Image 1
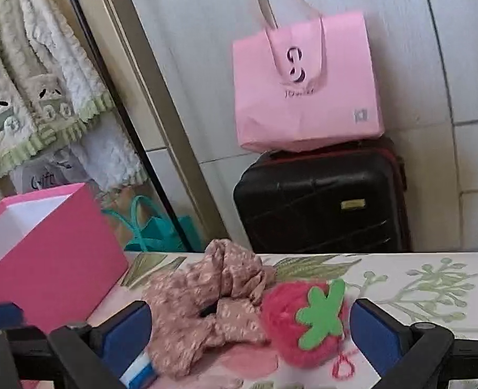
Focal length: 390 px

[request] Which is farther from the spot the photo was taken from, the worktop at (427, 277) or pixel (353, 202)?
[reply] Pixel (353, 202).
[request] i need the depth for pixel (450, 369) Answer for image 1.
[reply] 7.5cm.
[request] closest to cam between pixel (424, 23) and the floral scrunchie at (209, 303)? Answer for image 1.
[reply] The floral scrunchie at (209, 303).
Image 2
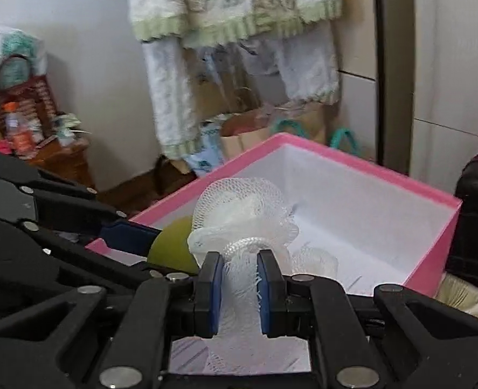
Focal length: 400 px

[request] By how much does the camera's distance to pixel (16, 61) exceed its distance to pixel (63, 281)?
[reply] 97.0cm.
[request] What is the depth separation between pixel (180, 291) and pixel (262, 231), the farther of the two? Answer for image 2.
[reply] 4.0cm.
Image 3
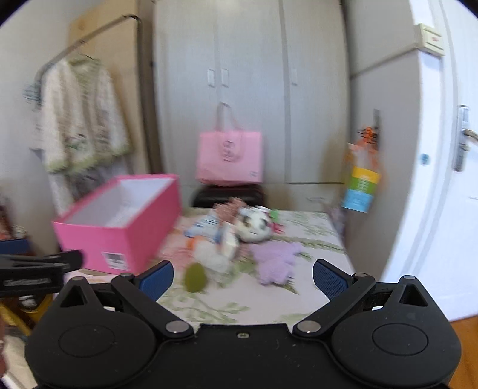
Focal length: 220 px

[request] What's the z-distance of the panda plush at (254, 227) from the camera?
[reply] 44.2cm.
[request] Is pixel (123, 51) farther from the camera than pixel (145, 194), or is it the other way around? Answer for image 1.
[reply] Pixel (145, 194).
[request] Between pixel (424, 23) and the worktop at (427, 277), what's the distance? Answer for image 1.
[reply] 68.5cm.
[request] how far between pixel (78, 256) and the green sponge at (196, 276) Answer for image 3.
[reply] 21.1cm.
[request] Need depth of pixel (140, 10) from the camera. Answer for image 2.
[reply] 82.0cm.
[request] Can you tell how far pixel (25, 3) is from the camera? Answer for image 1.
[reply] 97.6cm.
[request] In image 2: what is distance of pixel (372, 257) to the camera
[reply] 39.7cm.
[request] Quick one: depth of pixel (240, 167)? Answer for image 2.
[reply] 39.5cm.
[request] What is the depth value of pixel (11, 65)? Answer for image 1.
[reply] 97.3cm.
